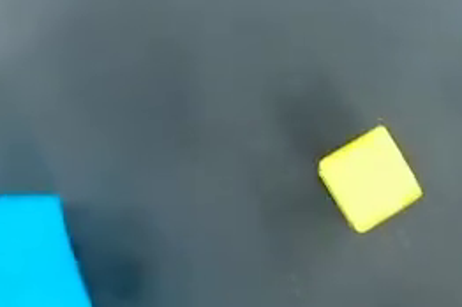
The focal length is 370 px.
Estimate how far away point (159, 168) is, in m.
0.174
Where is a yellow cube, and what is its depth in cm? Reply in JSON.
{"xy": [369, 177], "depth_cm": 13.9}
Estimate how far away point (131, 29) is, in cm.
17.6
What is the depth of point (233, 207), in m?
0.172
